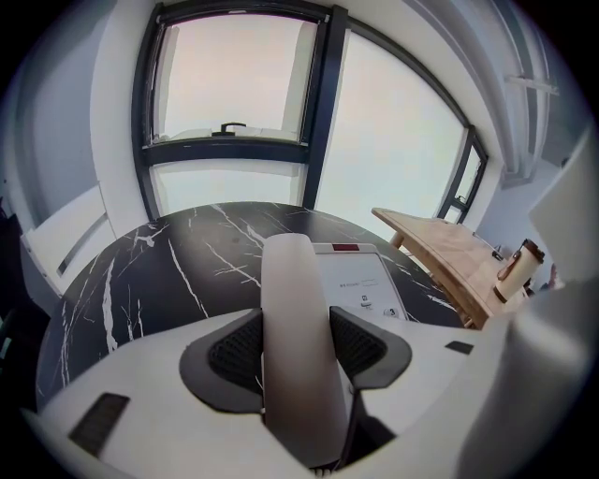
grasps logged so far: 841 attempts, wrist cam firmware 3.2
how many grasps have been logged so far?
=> 841 attempts
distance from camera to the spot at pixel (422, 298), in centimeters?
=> 20.2
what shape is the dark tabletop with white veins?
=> It's round.
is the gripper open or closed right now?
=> It's closed around a long, pale object held between its black pads.
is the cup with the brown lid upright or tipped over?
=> It's standing upright.
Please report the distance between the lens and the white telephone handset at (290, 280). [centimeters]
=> 9.9
